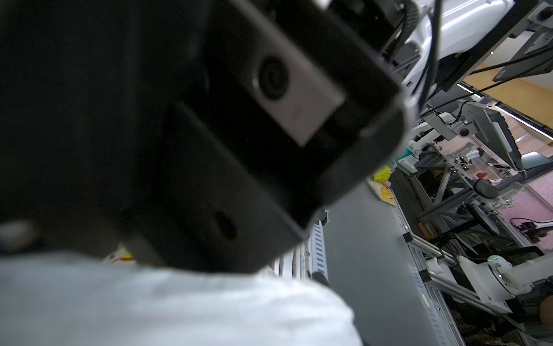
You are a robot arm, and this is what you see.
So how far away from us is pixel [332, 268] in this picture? 429 millimetres
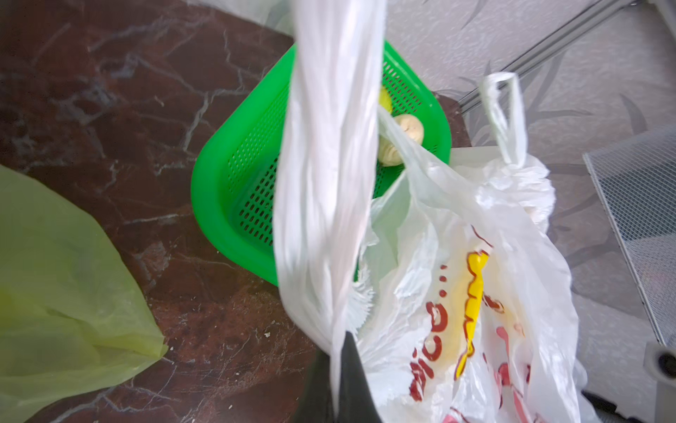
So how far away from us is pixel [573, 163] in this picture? 560 millimetres
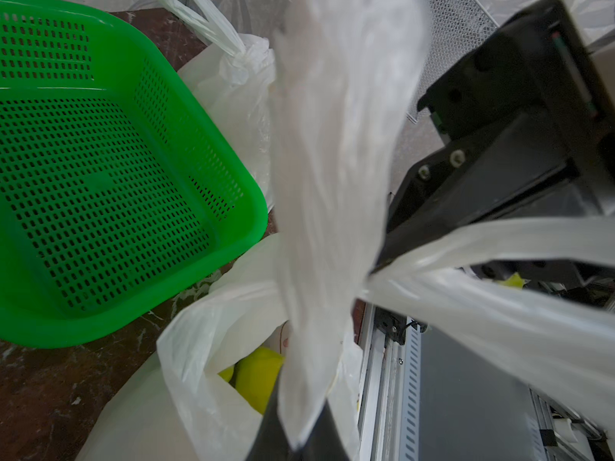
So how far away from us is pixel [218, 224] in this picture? 384 millimetres
